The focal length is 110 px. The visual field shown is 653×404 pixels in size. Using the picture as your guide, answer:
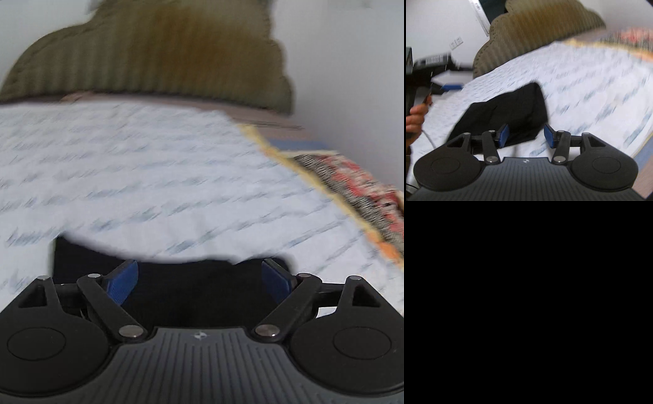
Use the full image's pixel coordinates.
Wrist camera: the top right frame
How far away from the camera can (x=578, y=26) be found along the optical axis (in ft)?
4.45

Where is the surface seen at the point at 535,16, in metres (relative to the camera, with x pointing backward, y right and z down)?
(-1.137, 0.115, -1.032)

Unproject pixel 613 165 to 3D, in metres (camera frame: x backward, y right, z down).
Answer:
(-0.041, 0.048, 0.035)

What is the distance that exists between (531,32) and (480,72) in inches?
31.22

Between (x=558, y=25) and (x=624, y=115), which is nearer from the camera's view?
(x=624, y=115)

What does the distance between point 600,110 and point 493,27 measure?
128.3cm

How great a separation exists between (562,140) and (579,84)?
0.648 feet

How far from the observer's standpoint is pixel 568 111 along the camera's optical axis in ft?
0.65

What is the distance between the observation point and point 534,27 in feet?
3.96

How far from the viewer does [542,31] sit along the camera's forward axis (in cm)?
125.8

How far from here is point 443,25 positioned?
0.79 meters

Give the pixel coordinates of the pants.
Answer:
[504, 111]

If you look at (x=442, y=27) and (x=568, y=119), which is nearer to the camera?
(x=568, y=119)

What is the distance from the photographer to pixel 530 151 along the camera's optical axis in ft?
0.55

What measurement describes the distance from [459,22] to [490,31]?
383mm

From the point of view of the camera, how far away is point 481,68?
4.021 feet

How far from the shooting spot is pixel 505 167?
0.05 m

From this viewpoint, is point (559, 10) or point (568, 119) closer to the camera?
point (568, 119)
